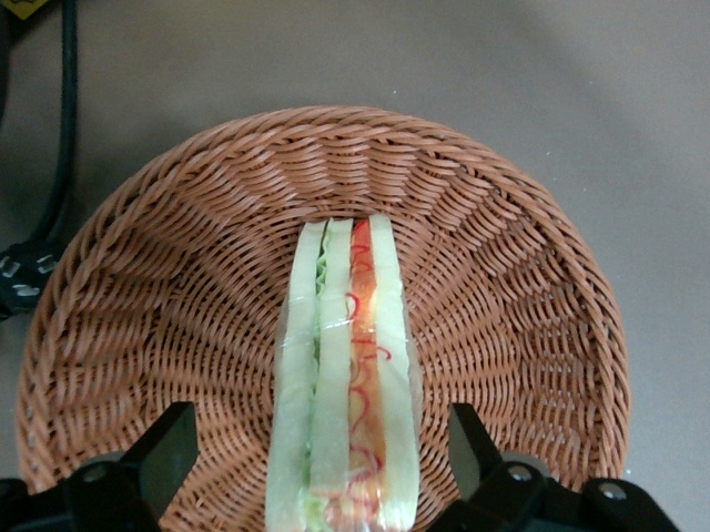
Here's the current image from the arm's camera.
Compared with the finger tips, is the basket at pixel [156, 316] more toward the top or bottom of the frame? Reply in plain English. The basket at pixel [156, 316] is closer to the top edge than the finger tips.
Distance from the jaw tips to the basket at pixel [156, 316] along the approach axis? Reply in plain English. Looking down the gripper's axis, the fingertips are behind the basket at pixel [156, 316] by 0.079 m.
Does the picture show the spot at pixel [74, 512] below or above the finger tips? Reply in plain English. The spot at pixel [74, 512] appears below the finger tips in the picture.
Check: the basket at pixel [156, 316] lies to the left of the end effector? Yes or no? yes
